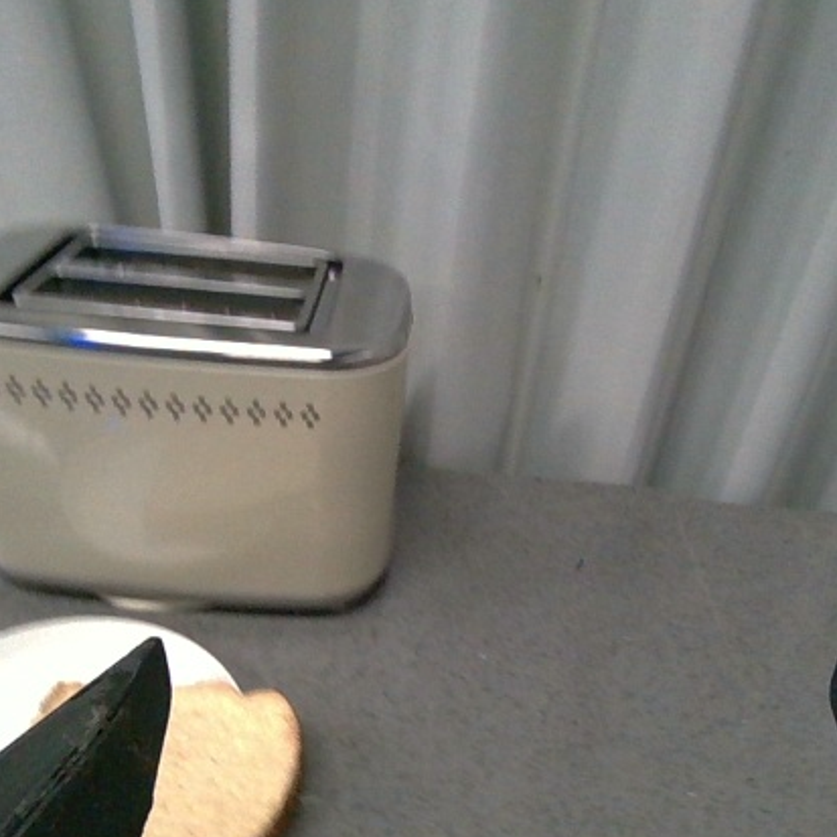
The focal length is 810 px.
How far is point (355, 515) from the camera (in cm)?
45.9
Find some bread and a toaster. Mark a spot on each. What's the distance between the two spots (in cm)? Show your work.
Bread: pixel (230, 754), depth ≈ 37.3 cm
Toaster: pixel (177, 404), depth ≈ 40.3 cm
Gap across the image ≈ 16.9 cm
Depth gap = 40.3 − 37.3 = 3.0 cm
Total distance = √(gap across the image² + depth gap²) = √(16.9² + 3.0²) = 17.2 cm
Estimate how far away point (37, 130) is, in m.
0.52
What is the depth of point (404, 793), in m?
0.40
